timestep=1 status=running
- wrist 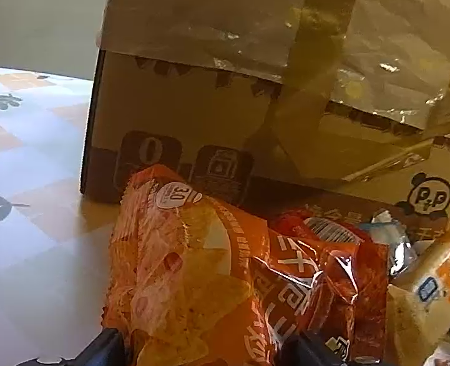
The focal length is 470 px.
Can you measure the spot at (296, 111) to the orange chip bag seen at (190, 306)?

171 mm

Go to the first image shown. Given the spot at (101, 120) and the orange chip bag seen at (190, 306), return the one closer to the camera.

The orange chip bag seen at (190, 306)

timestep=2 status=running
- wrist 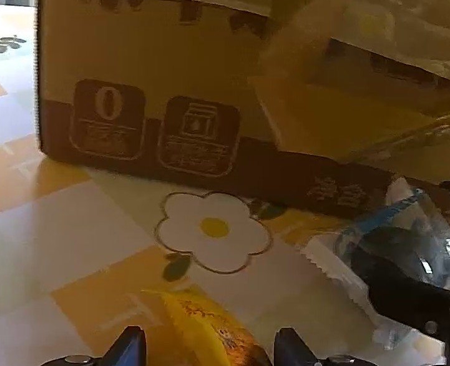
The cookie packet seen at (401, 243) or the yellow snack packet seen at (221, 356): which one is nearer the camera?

The yellow snack packet

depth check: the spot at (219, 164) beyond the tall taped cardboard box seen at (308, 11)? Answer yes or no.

Yes

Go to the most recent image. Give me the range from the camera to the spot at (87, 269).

191 mm

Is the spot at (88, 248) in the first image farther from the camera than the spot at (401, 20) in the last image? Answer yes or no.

Yes

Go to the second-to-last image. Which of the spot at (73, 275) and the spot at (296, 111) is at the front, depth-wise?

The spot at (73, 275)

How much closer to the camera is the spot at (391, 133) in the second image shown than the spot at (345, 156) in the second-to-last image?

79 mm

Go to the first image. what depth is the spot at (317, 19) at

247 mm

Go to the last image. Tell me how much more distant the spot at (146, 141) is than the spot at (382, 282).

51 mm

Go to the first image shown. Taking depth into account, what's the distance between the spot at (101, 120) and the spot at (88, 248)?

74 mm

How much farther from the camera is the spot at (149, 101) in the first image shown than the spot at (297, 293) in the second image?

56 mm

